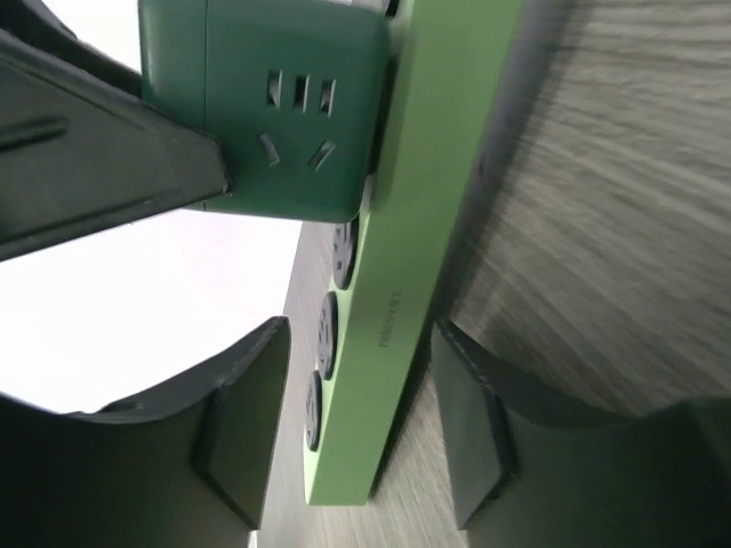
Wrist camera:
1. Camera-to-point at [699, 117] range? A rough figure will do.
3 inches
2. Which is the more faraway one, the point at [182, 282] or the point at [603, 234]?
the point at [182, 282]
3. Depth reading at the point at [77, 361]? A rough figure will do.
22 inches
